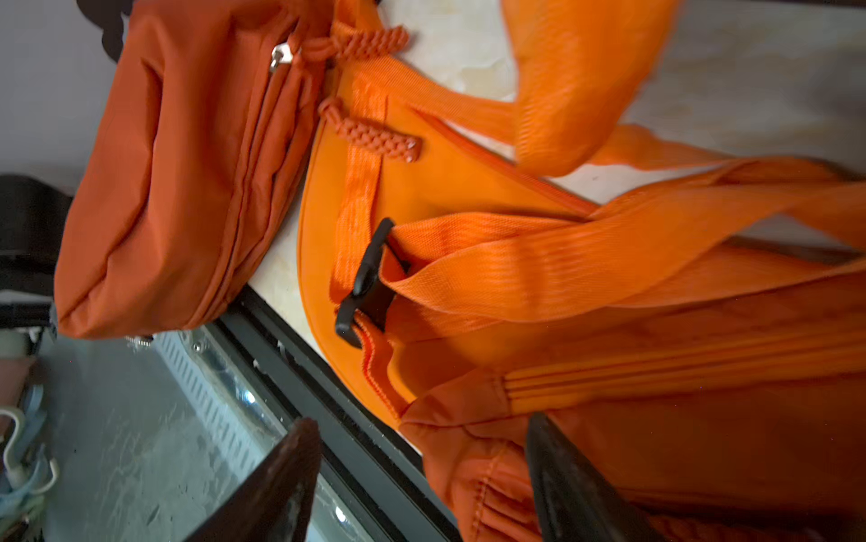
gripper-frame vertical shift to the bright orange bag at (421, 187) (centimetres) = 3.8 up
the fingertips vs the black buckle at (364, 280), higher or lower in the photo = lower
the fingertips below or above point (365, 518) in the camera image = above
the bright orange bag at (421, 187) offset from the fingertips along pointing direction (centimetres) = 14.1
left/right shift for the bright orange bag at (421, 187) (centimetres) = 0.3 left
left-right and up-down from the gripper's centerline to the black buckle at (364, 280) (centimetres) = 3.3 left, 0.5 up
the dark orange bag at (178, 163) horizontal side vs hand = left
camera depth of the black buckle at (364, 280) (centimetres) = 16.5
